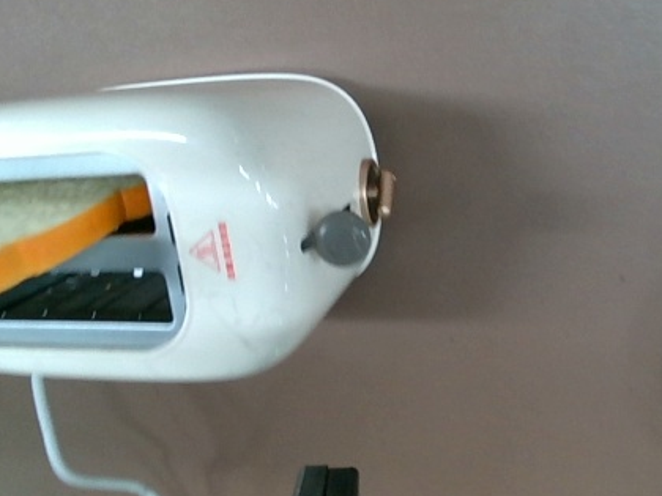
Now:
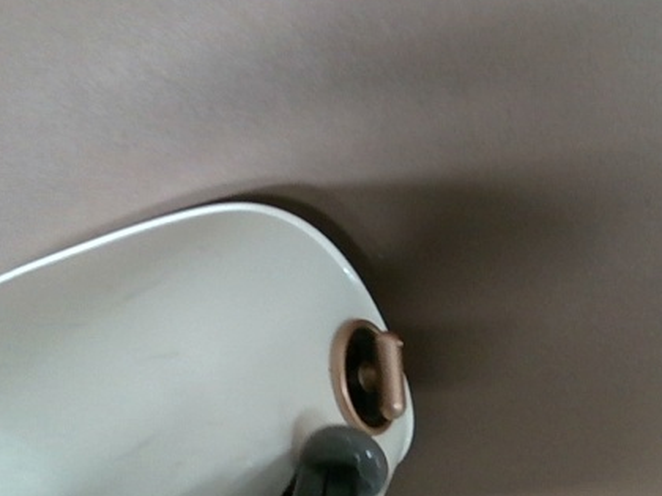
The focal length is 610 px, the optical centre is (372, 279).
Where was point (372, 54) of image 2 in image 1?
[416, 13]
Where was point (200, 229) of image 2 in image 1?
[289, 81]
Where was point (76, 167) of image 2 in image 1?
[187, 30]
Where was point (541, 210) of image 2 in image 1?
[484, 126]
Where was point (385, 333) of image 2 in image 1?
[386, 171]
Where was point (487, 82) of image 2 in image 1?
[474, 46]
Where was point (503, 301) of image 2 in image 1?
[448, 179]
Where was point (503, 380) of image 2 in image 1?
[434, 232]
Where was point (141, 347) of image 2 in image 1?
[288, 106]
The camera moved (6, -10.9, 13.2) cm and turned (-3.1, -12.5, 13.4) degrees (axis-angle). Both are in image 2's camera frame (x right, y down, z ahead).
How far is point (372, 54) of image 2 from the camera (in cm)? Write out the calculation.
In image 1: (416, 13)
Lens distortion: small
With the camera's turn undone = (416, 13) rotated by (3.1, 12.5, -13.4) degrees = (484, -55)
Shift in x = 484 - 372 = 112 px
Pixels from centre = 484 - 372 = 112 px
Depth = (focal length · move right - pixels from centre · move ahead) / shift = (610 · 6 - 112 · 13.2) / 112 = (3660 - 1478.4) / 112 = 2181.6 / 112 = 19.5 cm
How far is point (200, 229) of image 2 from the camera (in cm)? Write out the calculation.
In image 1: (289, 81)
Lens distortion: small
With the camera's turn undone = (289, 81) rotated by (3.1, 12.5, -13.4) degrees = (373, 56)
Shift in x = 373 - 200 = 173 px
Pixels from centre = 373 - 372 = 1 px
Depth = (focal length · move right - pixels from centre · move ahead) / shift = (610 · 6 - 1 · 13.2) / 173 = (3660 - 13.2) / 173 = 3646.8 / 173 = 21.1 cm
